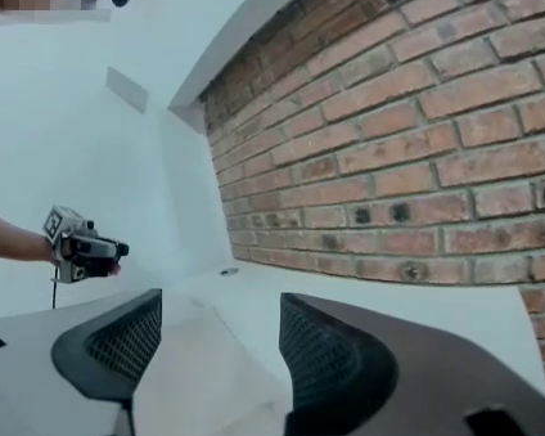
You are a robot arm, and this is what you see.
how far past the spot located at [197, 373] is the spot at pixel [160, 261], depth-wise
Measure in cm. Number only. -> 42.2
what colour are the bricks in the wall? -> The bricks are reddish-orange.
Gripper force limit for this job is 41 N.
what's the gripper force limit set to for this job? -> 41 N
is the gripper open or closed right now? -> The gripper is open, with a clear gap between its fingers.
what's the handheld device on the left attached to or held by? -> It's at the end of a person's arm, held in their hand.
